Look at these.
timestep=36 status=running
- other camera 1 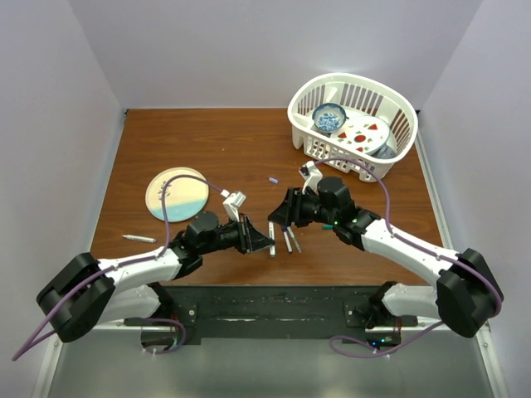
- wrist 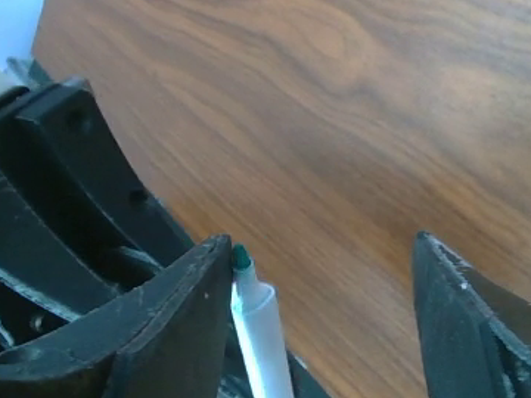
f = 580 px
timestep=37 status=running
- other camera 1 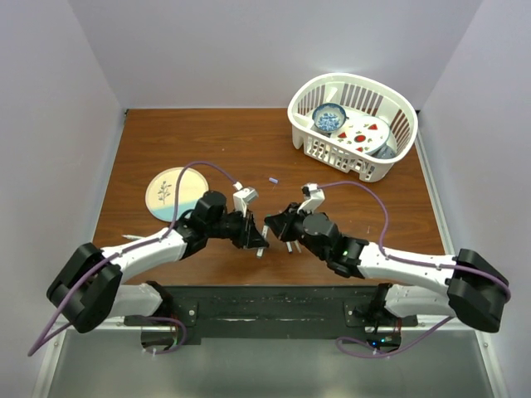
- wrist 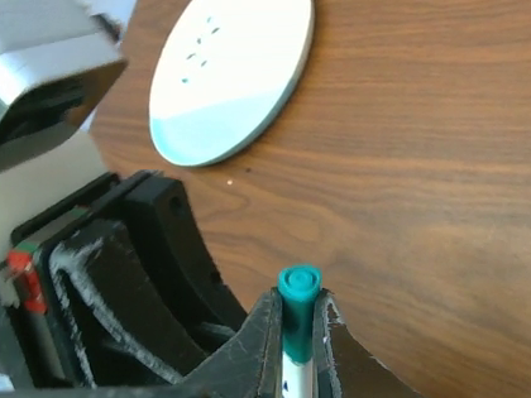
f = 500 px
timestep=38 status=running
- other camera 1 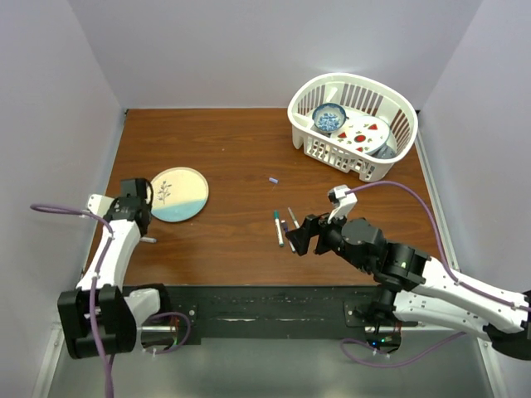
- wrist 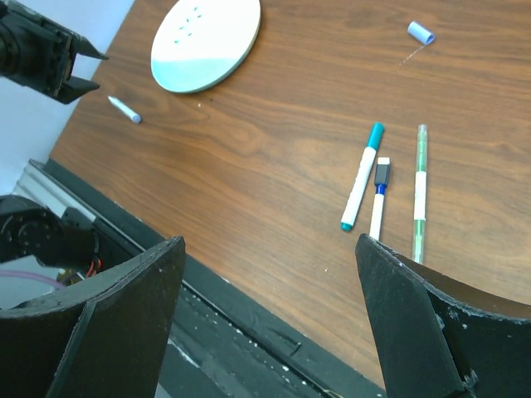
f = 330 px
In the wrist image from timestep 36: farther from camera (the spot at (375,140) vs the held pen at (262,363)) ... The spot at (375,140)
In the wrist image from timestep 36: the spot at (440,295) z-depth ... 10.7 cm
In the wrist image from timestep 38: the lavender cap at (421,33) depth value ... 35.9 cm
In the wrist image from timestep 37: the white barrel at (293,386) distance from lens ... 14.3 cm
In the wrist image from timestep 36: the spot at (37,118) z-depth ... 17.7 cm
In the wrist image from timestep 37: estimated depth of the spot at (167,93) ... 52.5 cm
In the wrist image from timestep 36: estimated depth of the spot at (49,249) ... 17.5 cm
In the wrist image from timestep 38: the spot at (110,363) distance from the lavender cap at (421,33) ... 41.6 cm
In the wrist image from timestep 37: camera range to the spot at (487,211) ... 26.6 cm
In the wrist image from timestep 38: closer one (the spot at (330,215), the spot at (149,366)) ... The spot at (149,366)
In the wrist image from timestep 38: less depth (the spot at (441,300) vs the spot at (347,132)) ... The spot at (441,300)
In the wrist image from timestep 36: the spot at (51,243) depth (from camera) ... 17.6 cm
